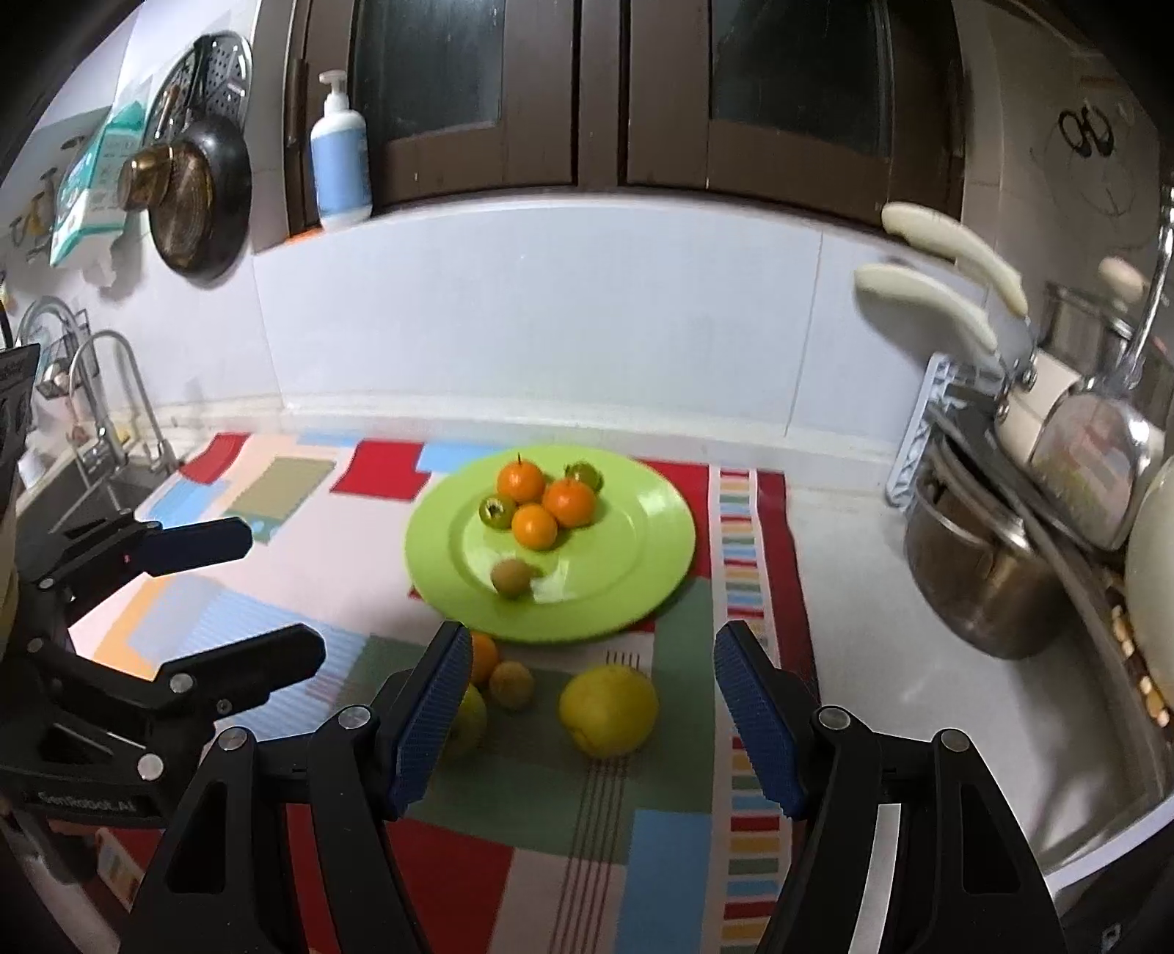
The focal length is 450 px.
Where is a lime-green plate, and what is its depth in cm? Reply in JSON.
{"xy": [632, 544], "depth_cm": 34.2}
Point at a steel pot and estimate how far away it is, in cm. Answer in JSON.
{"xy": [976, 580], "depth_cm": 24.1}
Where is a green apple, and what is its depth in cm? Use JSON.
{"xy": [474, 723], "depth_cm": 19.7}
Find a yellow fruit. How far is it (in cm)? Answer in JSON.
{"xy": [607, 709], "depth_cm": 19.9}
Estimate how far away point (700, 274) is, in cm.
33.5
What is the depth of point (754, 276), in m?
0.326
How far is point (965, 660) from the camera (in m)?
0.247
